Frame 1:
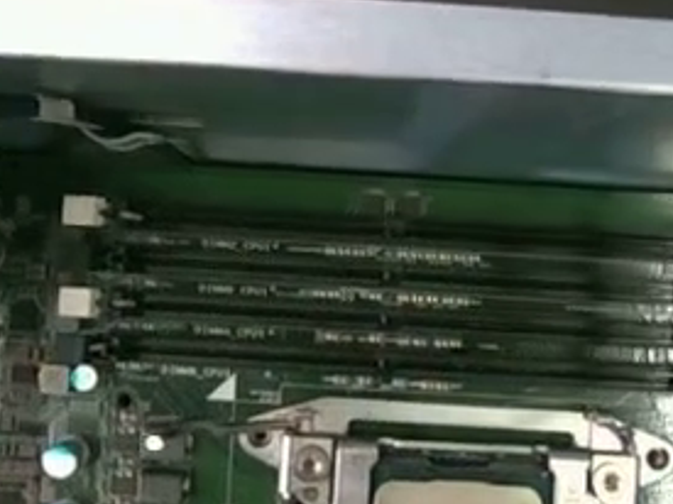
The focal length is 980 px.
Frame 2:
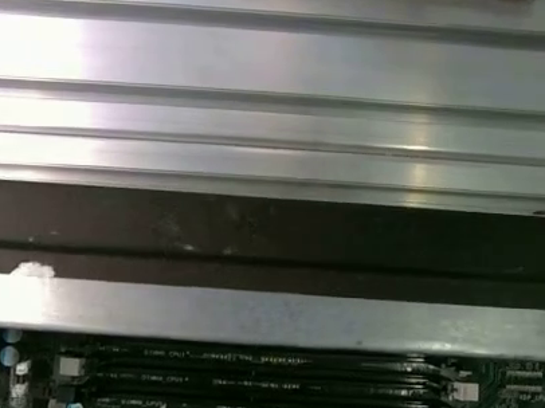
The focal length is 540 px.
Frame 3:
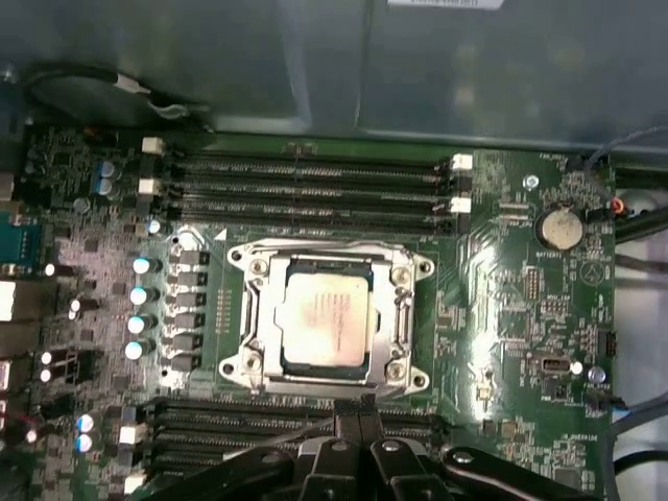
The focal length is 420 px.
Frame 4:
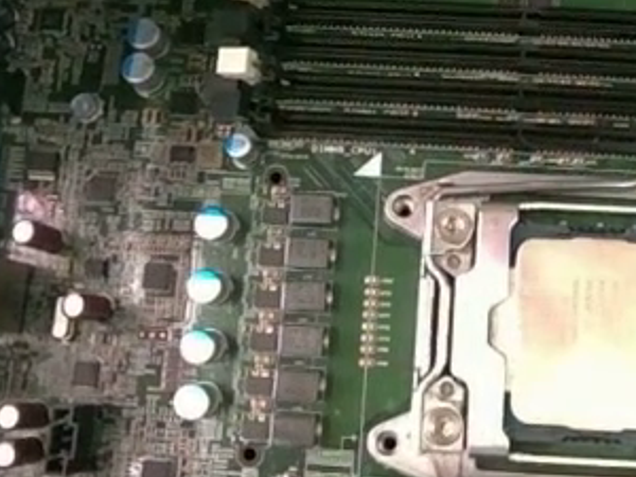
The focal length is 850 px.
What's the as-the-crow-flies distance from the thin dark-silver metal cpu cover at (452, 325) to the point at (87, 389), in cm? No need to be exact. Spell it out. nine centimetres
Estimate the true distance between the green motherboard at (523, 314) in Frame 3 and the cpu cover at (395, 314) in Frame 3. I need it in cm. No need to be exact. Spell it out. seven centimetres
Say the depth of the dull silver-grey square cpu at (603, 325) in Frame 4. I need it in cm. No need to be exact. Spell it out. nineteen centimetres
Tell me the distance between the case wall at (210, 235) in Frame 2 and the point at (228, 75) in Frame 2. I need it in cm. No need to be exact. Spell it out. twenty centimetres
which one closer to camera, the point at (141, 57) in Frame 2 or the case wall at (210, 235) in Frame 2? the case wall at (210, 235) in Frame 2
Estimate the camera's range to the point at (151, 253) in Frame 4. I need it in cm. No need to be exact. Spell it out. twenty-one centimetres
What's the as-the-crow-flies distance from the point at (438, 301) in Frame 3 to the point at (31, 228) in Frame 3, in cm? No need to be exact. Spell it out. twenty-one centimetres
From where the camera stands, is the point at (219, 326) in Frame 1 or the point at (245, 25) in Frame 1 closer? the point at (245, 25) in Frame 1
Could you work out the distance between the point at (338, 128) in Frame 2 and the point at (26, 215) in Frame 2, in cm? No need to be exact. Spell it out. twenty-one centimetres
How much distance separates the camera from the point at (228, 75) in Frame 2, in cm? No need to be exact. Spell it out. twenty-five centimetres
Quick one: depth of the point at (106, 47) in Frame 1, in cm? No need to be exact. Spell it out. eight centimetres
